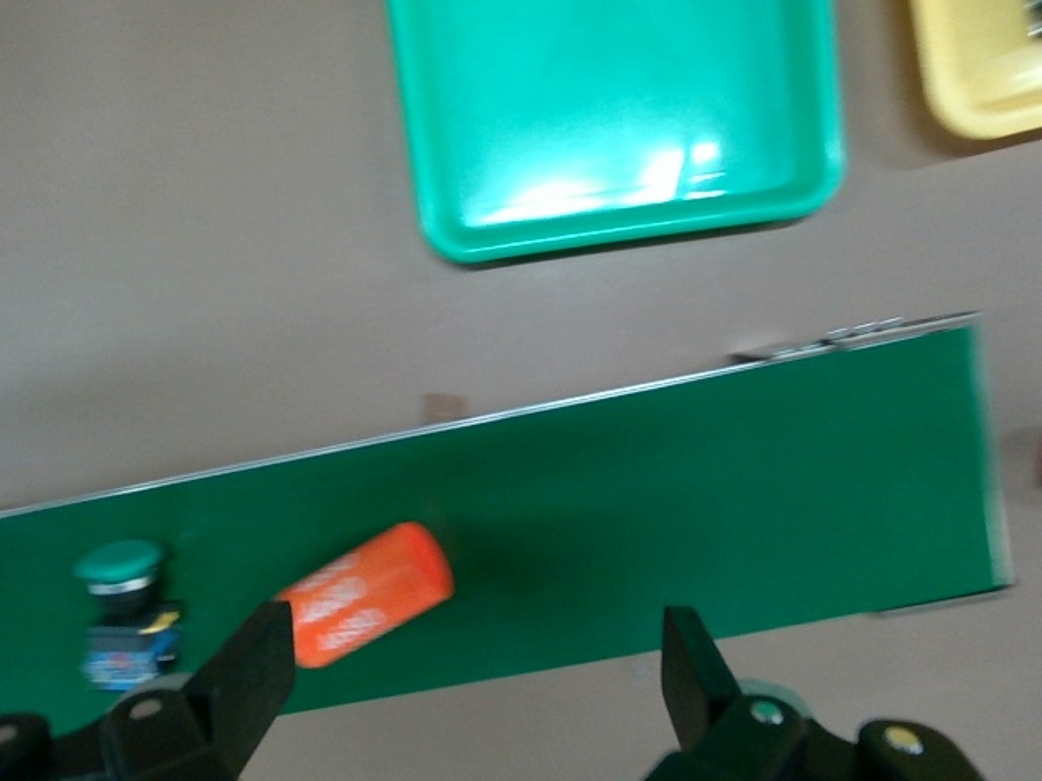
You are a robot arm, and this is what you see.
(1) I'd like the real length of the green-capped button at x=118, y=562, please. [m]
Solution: 0.047
